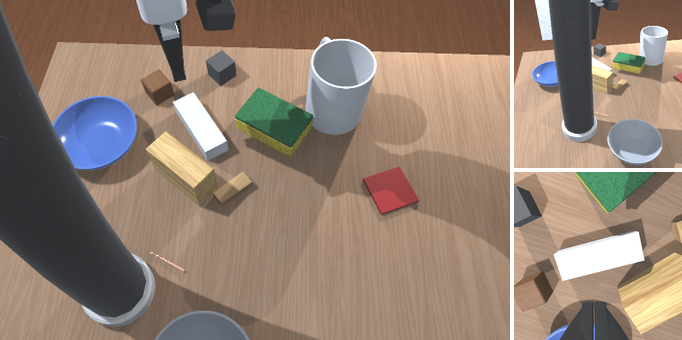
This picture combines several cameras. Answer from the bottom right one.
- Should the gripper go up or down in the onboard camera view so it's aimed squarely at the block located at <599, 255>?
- up
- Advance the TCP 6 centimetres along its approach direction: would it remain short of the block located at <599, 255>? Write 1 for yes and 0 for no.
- 1
